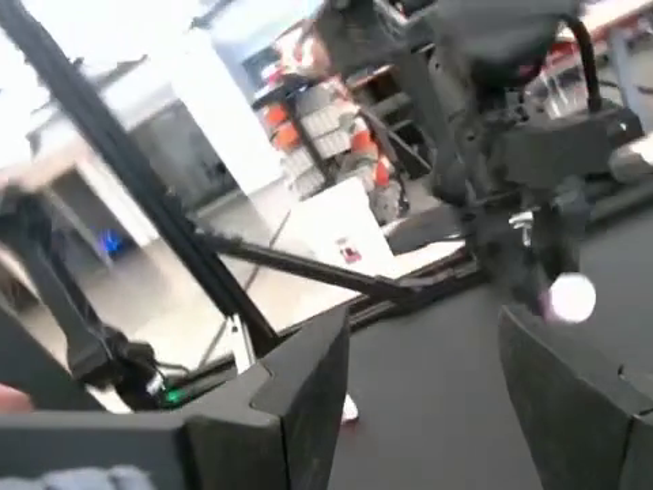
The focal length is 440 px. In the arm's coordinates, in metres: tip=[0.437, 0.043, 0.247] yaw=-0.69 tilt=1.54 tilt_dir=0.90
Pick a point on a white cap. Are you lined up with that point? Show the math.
White cap: at (570, 297)
Spot straight below the gripper: below the image
Gap right in the image ≈ 0.063 m
Gap up in the image ≈ 0.175 m
Image right, in the arm's axes = (cos(yaw), sin(yaw)) = (cos(-0.69), sin(-0.69)) = (0.771, -0.637)
Image up, in the arm's axes = (-sin(yaw), cos(yaw)) = (0.637, 0.771)
Move = gap right × image right + gap up × image up = 0.063 × (0.771, -0.637) + 0.175 × (0.637, 0.771) = (0.160, 0.095) m
Target = tip + move = (0.437, 0.043) + (0.160, 0.095) = (0.597, 0.138) m
Length of the move = √(0.160² + 0.095²) = 0.186 m
Lined up (within 0.02 m)? 0.186 ≥ 0.02, so no
